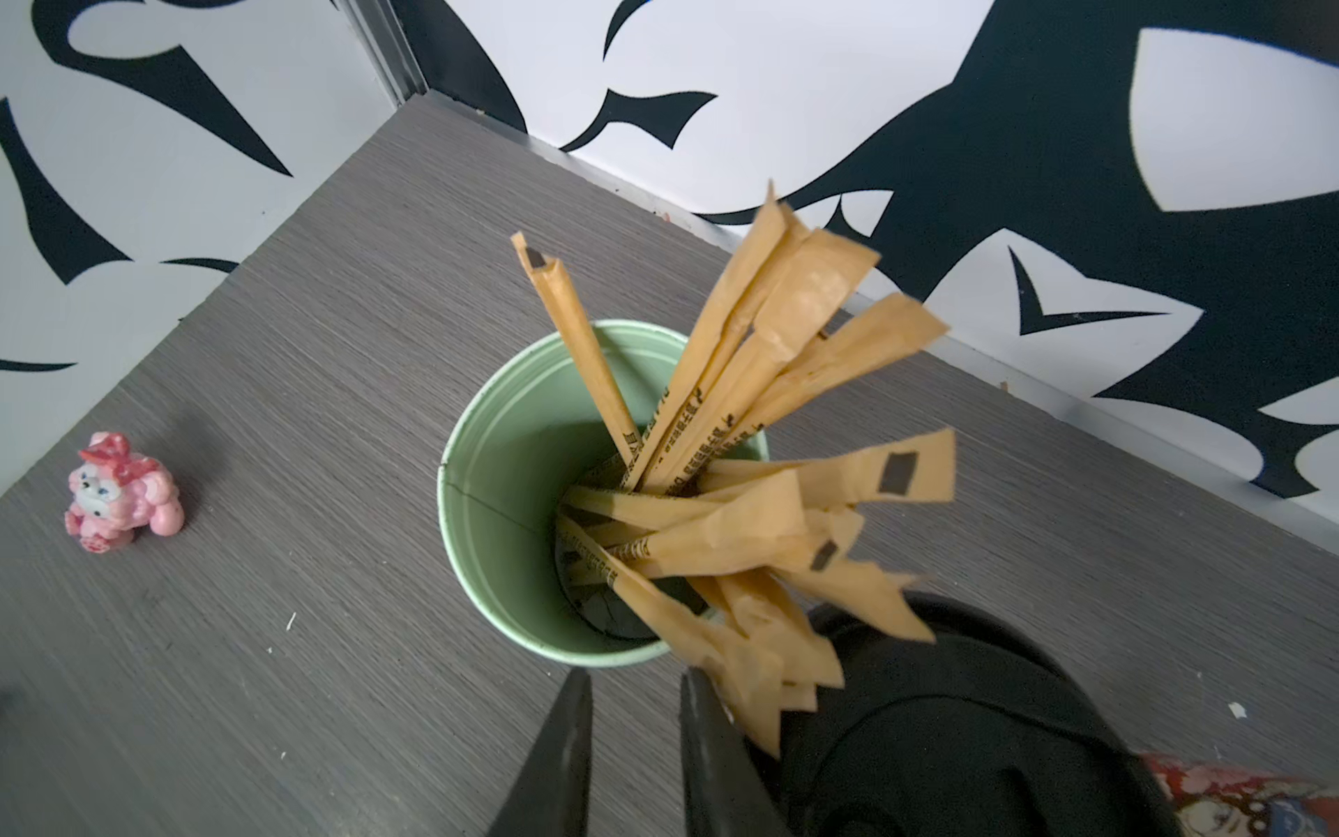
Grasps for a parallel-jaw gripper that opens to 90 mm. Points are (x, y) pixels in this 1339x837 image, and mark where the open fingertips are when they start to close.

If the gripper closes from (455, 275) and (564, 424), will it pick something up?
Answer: No

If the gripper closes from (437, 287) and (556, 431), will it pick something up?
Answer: No

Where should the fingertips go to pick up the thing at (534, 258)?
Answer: [[516, 338], [587, 284]]

